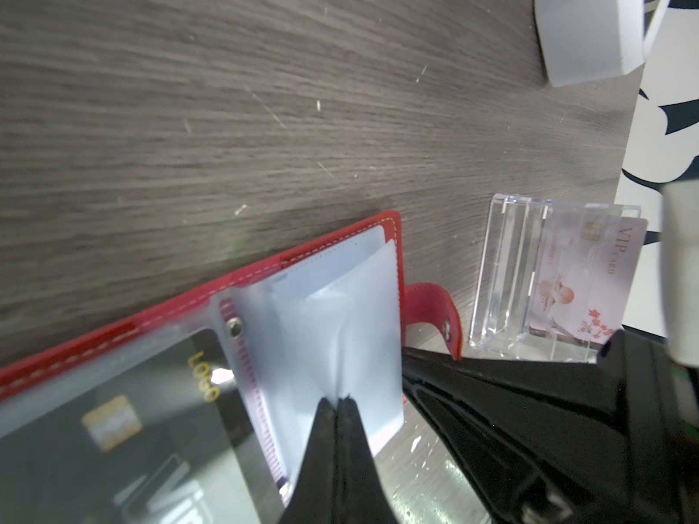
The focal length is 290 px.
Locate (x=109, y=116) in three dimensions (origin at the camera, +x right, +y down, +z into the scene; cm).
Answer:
(-5.3, -3.0, 6.0)

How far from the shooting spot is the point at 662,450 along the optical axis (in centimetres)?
8.8

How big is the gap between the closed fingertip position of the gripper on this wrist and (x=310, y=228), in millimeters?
60

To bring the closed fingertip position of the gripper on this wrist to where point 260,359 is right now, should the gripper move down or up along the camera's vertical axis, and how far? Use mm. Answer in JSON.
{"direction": "up", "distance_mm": 20}

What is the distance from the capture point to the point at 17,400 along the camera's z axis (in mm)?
56

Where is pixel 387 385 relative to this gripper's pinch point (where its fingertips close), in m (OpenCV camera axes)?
(0.022, -0.002, 0.025)

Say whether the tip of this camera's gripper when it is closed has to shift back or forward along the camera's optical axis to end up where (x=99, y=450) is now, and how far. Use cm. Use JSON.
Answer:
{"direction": "back", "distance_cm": 3.1}

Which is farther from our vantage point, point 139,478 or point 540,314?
point 540,314

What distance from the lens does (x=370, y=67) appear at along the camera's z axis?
0.348ft

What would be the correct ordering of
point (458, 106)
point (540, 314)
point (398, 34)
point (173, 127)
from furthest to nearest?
point (540, 314), point (458, 106), point (398, 34), point (173, 127)

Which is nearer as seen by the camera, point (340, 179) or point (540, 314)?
point (340, 179)

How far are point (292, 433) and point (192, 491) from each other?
1.25 inches

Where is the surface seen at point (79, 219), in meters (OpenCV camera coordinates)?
(-0.060, -0.009, 0.060)

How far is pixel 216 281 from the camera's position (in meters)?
0.083

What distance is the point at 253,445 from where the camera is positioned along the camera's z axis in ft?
0.310

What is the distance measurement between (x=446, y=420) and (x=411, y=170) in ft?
0.334

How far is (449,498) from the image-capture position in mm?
259

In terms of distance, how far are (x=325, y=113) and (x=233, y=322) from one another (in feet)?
0.229

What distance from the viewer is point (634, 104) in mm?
484

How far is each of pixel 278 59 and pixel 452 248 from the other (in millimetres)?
131

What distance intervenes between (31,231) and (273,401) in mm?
75

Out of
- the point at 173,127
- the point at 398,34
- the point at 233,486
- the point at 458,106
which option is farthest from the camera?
the point at 458,106

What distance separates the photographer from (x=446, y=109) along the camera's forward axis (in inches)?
5.62

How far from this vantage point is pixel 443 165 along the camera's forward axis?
0.494 feet

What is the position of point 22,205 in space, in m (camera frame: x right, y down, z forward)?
(-0.066, -0.011, 0.053)

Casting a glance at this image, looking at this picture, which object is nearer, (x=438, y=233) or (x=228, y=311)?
(x=228, y=311)

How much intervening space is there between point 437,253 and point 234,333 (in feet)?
0.380
